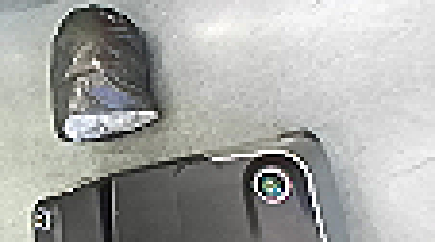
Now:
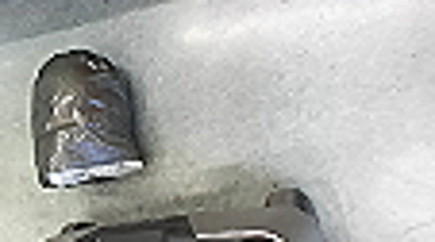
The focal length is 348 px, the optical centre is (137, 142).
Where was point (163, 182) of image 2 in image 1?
[175, 136]
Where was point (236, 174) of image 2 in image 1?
[247, 124]
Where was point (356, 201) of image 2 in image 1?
[363, 143]
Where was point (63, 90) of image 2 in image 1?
[82, 40]
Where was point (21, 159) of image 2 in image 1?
[36, 121]
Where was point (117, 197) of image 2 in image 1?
[129, 154]
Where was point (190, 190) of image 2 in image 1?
[202, 142]
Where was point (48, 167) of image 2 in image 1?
[67, 113]
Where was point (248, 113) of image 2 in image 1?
[260, 64]
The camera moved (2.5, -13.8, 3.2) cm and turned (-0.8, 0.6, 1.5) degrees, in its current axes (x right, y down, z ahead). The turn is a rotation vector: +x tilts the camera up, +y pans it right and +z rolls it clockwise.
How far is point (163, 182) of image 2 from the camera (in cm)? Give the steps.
Match in image 1: (175, 136)
Lens distortion: small
Without the rotation = (175, 136) rotated by (0.8, -0.6, -1.5) degrees = (171, 130)
Parallax in y = 130 − 182 = -52 px
Pixels from centre = 130 − 142 = -12 px
Depth = (focal length × move down − pixels from centre × move ahead) ÷ parallax = (348 × (-13.8) − (-12) × 3.2) ÷ (-52) = (-4802.4 − (-38.4)) ÷ (-52) = -4764 ÷ (-52) = 91.6 cm
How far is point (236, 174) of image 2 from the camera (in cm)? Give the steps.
Match in image 1: (247, 124)
Lens distortion: small
Without the rotation = (247, 124) rotated by (0.8, -0.6, -1.5) degrees = (243, 116)
Parallax in y = 116 − 174 = -58 px
Pixels from centre = 116 − 142 = -26 px
Depth = (focal length × move down − pixels from centre × move ahead) ÷ parallax = (348 × (-13.8) − (-26) × 3.2) ÷ (-58) = (-4802.4 − (-83.2)) ÷ (-58) = -4719.2 ÷ (-58) = 81.4 cm
